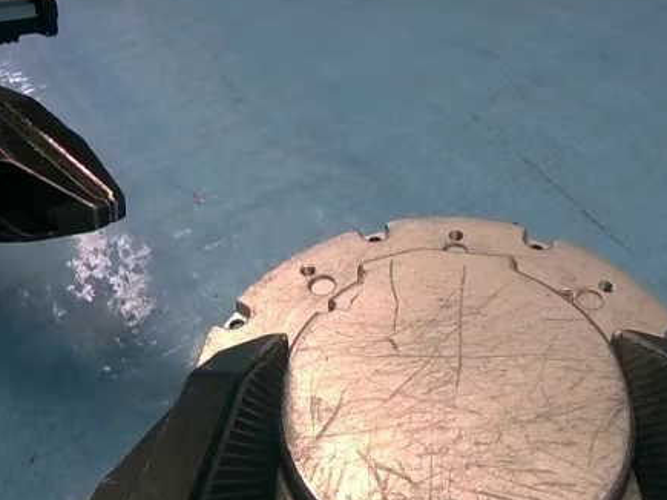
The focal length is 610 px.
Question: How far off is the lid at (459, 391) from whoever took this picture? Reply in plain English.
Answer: The depth is 3.7 in.

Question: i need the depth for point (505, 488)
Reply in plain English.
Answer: It's 3.2 in away.

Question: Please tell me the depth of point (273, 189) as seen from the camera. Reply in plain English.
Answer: Somewhere near 9.1 in.

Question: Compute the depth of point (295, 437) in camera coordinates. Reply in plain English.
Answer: 3.5 in or so.

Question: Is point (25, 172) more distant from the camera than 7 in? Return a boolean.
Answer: False

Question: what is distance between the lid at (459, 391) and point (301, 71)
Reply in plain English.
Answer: Around 9.2 in, point to point.

